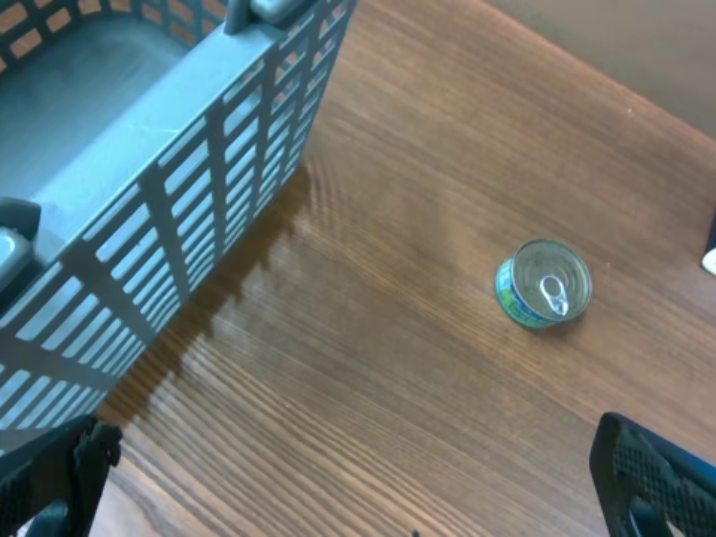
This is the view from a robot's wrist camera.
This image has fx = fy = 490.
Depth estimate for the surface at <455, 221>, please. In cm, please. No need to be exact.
46

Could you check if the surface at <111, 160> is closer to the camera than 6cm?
nope

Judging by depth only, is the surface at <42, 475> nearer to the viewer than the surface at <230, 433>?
yep

